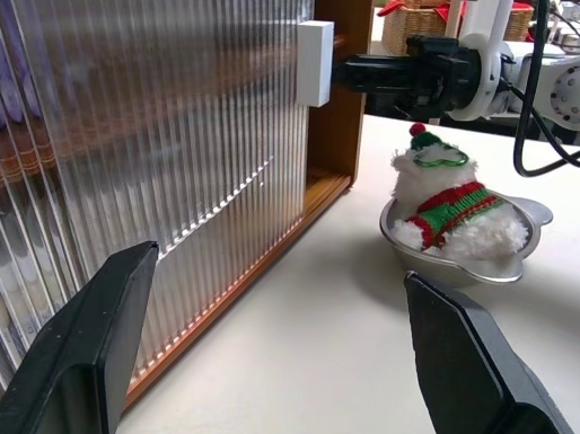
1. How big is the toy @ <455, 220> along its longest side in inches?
4.2
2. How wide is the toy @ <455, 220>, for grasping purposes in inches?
2.8
